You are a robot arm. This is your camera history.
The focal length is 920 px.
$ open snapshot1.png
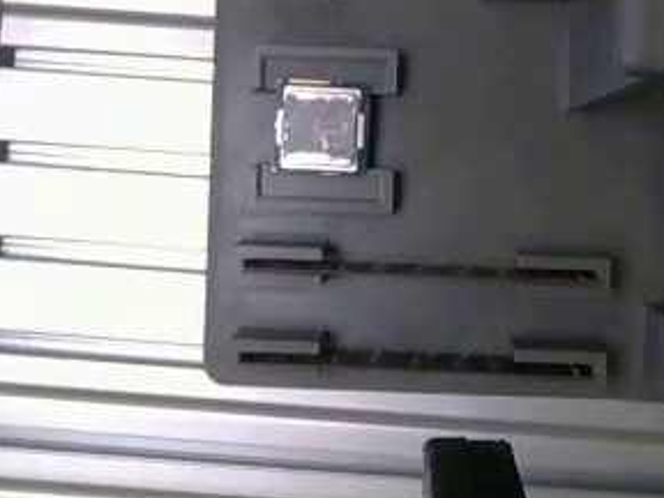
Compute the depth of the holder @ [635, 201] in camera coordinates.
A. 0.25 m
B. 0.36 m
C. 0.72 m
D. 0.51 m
B
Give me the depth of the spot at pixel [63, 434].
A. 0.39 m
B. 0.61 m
A
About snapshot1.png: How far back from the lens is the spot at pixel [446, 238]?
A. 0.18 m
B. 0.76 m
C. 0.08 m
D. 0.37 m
D
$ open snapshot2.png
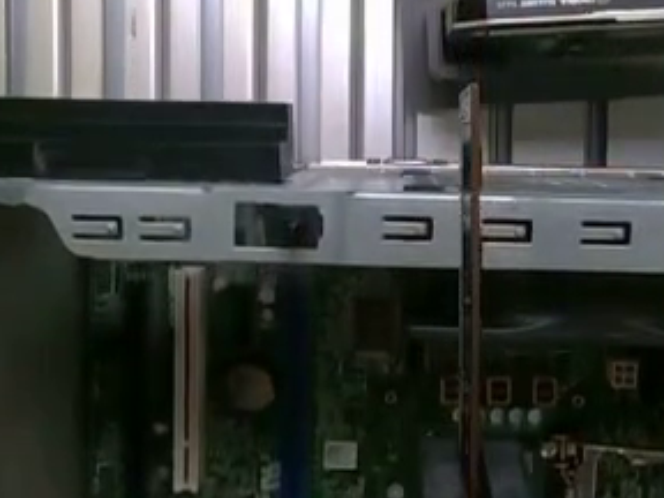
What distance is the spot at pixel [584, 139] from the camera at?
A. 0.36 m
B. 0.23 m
A
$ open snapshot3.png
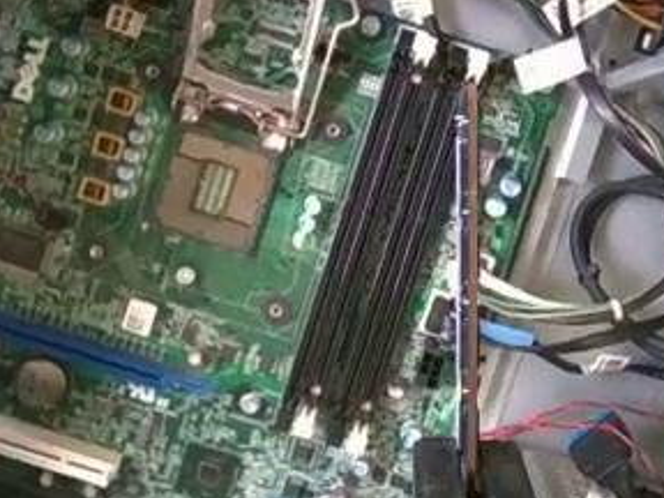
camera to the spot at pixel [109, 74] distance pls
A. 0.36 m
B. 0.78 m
A
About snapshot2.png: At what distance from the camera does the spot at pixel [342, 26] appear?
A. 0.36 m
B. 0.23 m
A
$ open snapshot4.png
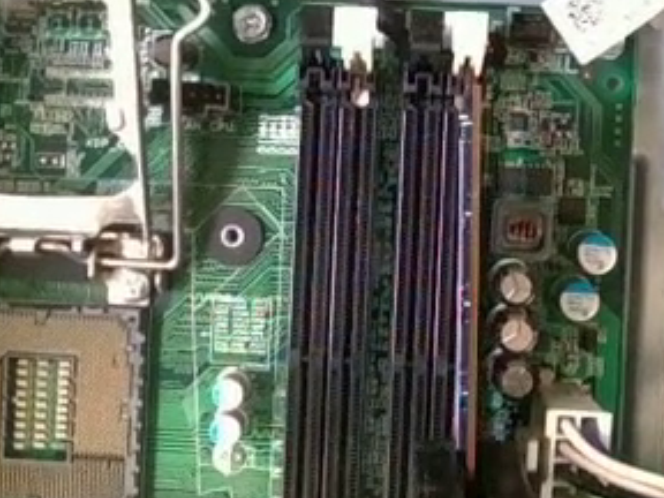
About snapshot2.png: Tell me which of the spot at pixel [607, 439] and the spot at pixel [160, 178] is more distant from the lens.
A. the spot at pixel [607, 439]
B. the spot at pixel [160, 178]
A
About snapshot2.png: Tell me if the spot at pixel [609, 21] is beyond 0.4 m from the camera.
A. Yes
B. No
B
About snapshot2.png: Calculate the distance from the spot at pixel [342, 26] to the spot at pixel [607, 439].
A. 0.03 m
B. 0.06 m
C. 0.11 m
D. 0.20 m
D
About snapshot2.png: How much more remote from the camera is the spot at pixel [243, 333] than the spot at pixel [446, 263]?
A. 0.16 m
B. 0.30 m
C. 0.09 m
A
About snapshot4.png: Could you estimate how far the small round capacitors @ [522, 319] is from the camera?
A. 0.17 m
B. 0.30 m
A
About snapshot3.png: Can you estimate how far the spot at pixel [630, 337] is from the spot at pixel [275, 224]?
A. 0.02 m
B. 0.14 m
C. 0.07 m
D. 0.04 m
B
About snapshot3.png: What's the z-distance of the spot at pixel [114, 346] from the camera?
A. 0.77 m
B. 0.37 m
B
